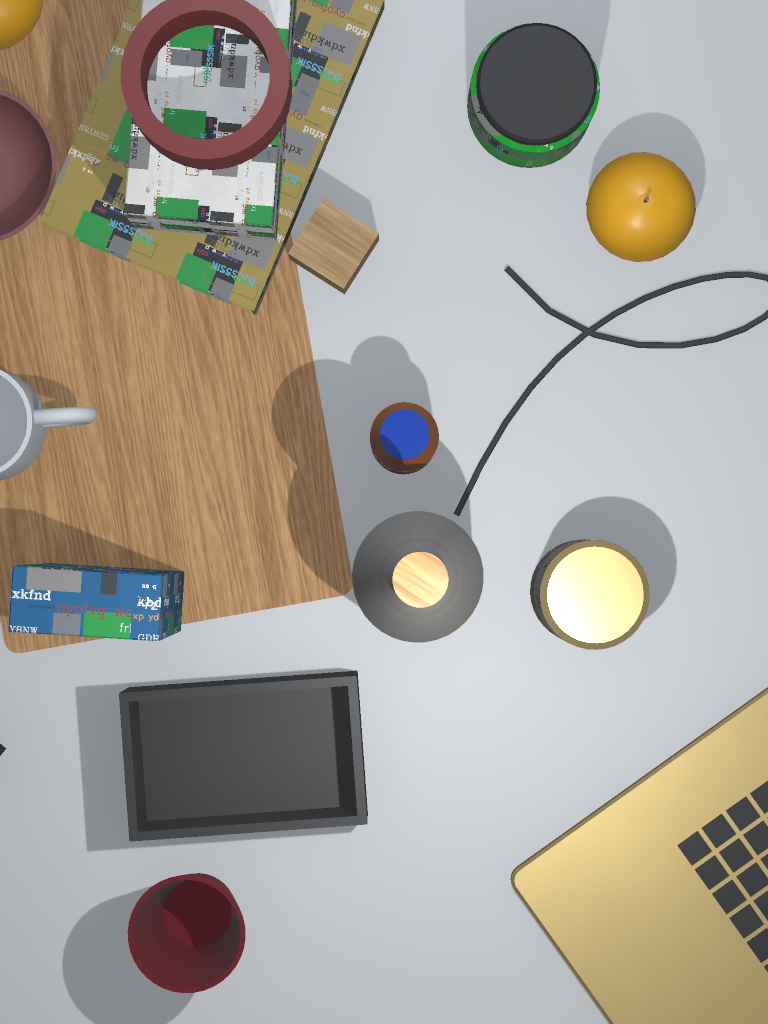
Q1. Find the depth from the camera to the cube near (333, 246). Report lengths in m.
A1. 1.75

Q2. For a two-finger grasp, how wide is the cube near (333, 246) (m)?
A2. 0.04

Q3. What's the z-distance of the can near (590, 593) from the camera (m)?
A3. 1.67

